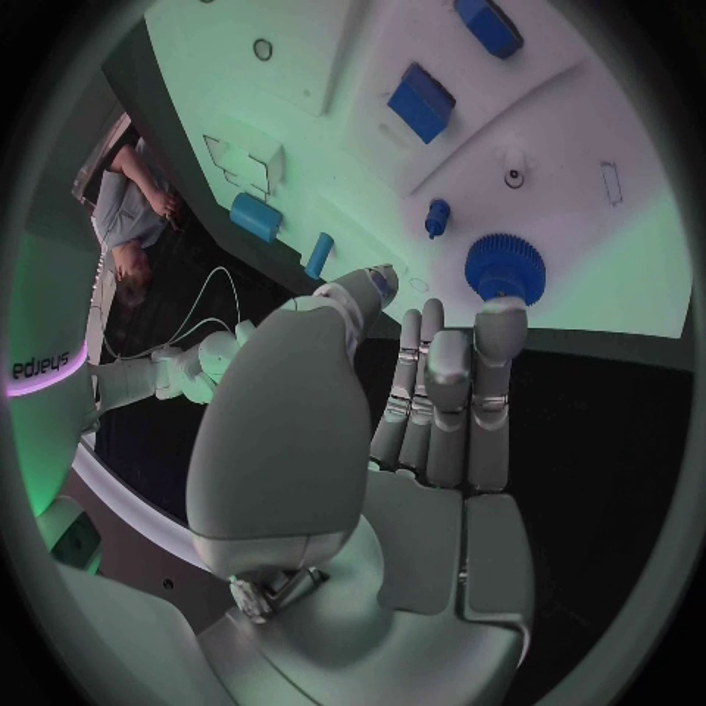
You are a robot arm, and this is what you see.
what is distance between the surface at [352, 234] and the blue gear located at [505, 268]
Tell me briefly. About 14 cm.
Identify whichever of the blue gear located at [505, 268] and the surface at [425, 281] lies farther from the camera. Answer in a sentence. The surface at [425, 281], it's more distant.
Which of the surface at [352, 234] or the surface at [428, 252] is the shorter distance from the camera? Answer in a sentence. The nearer one is the surface at [428, 252].
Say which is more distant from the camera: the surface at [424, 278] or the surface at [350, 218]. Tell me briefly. Looks like the surface at [424, 278].
